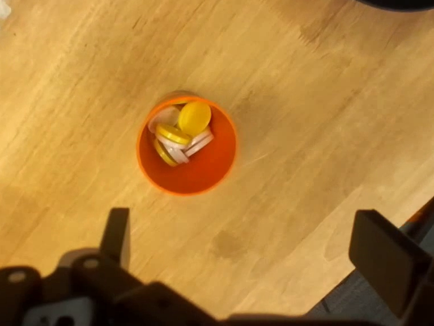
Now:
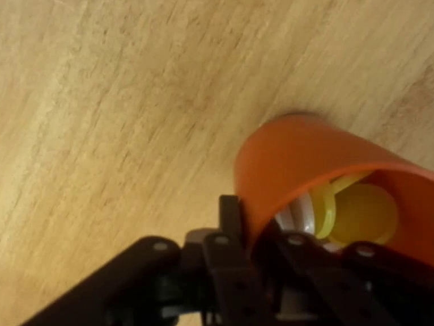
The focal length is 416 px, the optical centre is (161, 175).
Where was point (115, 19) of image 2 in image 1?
[92, 39]
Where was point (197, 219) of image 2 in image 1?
[124, 160]
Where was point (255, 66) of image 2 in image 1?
[165, 77]
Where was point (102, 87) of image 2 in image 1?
[79, 75]
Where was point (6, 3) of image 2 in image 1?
[30, 19]
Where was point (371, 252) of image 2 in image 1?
on the gripper
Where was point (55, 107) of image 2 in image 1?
[49, 82]
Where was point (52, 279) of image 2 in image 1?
[29, 190]
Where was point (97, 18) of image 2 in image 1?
[82, 37]
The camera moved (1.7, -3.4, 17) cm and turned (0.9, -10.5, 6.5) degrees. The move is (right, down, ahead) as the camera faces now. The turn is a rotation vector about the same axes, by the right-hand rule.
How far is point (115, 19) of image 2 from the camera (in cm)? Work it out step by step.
In image 1: (92, 39)
Lens distortion: small
With the camera's turn undone = (92, 39) rotated by (-0.9, 10.5, -6.5) degrees = (155, 53)
Disparity in x = 155 - 115 = 40 px
Pixels from centre = 155 - 161 = -6 px
Depth = (focal length × move right - pixels from centre × move ahead) / disparity = (416 × 1.7 - (-6) × 17) / 40 = (707.2 - (-102)) / 40 = 809.2 / 40 = 20.2 cm
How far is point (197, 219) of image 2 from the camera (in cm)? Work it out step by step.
In image 1: (124, 160)
Lens distortion: small
With the camera's turn undone = (124, 160) rotated by (-0.9, 10.5, -6.5) degrees = (199, 166)
Disparity in y = 166 - 219 = -53 px
Pixels from centre = 166 - 175 = -9 px
Depth = (focal length × move down - pixels from centre × move ahead) / disparity = (416 × (-3.4) - (-9) × 17) / (-53) = (-1414.4 - (-153)) / (-53) = -1261.4 / (-53) = 23.8 cm
